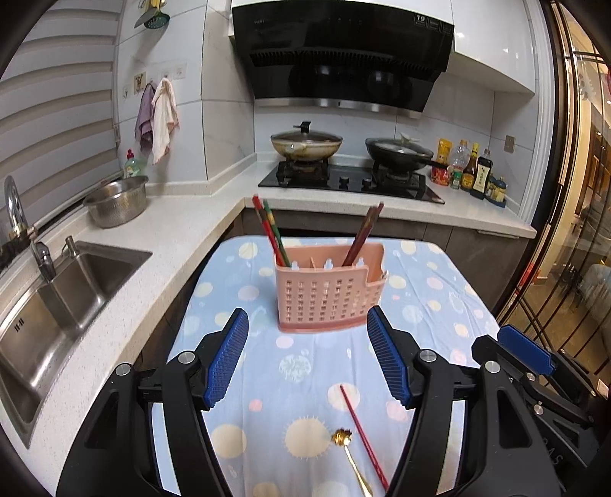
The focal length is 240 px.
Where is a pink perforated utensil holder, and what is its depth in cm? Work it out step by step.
Pixel: (328, 296)
Opposite edges: (276, 289), (384, 285)
Size in the image = √((384 - 276)² + (289 - 285)²) = 108 px
True size ≈ 17.6 cm
Depth = focal length × true size / size in the image = 240 × 17.6 / 108 = 39.1 cm
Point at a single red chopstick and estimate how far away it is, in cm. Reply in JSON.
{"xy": [363, 436], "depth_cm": 23.9}
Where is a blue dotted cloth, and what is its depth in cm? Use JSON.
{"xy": [306, 367], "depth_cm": 34.0}
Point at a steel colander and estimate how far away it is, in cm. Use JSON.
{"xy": [117, 201], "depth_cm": 55.5}
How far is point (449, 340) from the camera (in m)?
0.374
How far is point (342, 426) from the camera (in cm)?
25.7
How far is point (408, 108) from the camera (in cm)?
97.2
